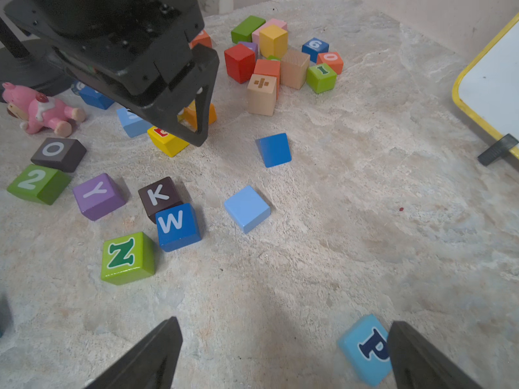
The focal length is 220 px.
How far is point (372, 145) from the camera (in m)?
0.26
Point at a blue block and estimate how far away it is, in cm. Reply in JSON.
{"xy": [247, 208], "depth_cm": 19.7}
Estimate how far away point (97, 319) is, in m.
0.17
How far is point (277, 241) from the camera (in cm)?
19.9
